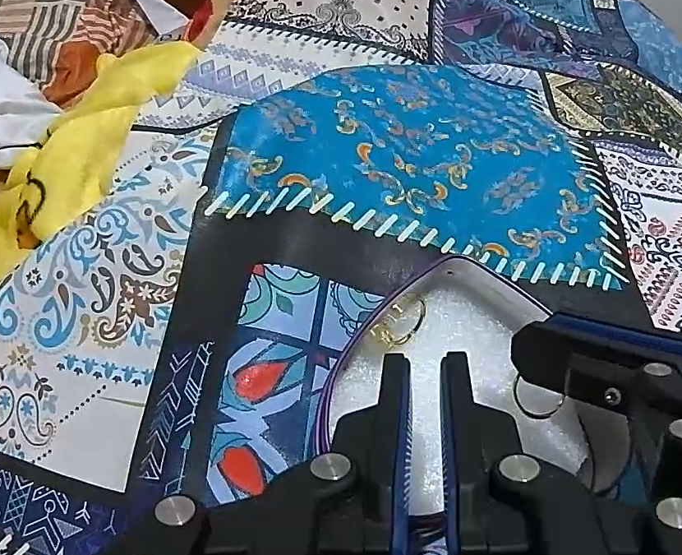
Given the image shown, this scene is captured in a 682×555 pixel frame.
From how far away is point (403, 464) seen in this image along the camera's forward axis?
3.32 inches

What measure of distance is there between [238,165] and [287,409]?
115 mm

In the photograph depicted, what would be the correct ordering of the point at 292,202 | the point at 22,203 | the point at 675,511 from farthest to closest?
the point at 22,203 > the point at 292,202 > the point at 675,511

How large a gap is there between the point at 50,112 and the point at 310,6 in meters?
0.319

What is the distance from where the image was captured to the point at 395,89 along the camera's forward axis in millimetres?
293

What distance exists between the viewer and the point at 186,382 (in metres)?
0.174

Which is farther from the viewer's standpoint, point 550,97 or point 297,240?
point 550,97

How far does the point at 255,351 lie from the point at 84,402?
80 millimetres

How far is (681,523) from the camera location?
0.055 m

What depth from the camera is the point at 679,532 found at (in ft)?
0.177

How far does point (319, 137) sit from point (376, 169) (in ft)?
0.104

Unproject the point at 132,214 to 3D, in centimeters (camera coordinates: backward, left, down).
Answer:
(-20.8, 9.3, -2.6)

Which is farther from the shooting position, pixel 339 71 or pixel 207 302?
pixel 339 71

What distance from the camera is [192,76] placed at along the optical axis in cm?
41.8

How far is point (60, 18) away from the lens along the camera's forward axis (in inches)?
26.43

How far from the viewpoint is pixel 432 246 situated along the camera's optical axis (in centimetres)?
21.9

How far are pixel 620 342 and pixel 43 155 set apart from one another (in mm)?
343

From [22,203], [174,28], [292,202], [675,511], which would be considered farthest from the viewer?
[174,28]

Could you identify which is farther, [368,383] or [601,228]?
[601,228]

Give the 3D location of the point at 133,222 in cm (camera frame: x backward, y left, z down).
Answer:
(-20.7, 9.2, -2.2)

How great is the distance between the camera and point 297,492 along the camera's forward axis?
7.8 centimetres

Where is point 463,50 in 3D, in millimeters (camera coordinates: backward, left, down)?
(-527, -135, -261)

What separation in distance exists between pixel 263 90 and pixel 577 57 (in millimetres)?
375
